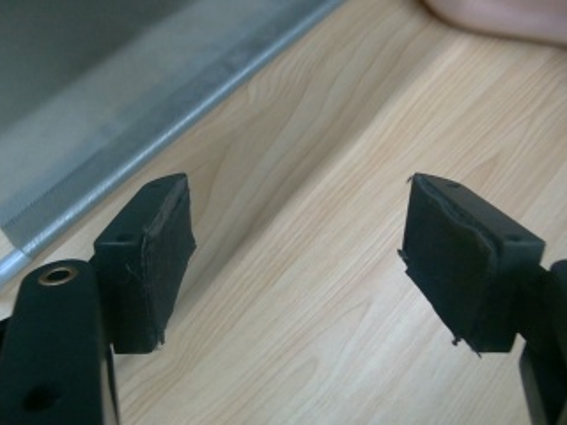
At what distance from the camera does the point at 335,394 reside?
215 mm

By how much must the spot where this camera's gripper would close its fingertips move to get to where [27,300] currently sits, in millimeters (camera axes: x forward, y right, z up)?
(-47, -52, -9)

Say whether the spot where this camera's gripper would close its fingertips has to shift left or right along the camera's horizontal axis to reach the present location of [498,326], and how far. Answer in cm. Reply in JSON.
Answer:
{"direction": "right", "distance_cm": 3.7}

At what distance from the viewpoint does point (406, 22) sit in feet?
1.014

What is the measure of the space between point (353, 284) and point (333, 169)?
0.253ft

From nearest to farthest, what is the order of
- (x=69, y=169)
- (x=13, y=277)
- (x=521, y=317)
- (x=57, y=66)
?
1. (x=521, y=317)
2. (x=13, y=277)
3. (x=69, y=169)
4. (x=57, y=66)

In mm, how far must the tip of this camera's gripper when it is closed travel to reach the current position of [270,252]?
126

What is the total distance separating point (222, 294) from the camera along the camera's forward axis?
0.738 ft

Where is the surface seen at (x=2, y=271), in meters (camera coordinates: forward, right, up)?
(0.206, -0.156, -0.033)

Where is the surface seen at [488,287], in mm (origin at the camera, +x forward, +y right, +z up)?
(77, 41, -15)

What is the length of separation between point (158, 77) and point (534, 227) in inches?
10.93

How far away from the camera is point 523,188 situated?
273 millimetres

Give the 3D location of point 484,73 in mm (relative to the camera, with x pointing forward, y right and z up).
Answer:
(301, 156, 108)

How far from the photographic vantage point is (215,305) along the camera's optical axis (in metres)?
0.222

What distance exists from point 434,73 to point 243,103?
0.149 metres

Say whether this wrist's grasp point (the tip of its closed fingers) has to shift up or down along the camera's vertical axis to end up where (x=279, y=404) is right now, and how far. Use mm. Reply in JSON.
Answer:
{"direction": "down", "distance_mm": 99}

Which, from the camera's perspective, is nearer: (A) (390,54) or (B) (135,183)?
(B) (135,183)

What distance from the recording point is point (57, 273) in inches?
2.90

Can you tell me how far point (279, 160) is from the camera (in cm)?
25.7

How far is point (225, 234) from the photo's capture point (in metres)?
0.237

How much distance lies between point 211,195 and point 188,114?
0.195 ft

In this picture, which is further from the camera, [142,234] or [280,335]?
[280,335]

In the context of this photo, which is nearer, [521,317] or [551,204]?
[521,317]

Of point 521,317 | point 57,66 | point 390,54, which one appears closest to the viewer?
point 521,317

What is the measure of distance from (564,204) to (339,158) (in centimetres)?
16.2

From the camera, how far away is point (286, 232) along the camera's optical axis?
24.2cm

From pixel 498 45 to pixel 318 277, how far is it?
245 mm
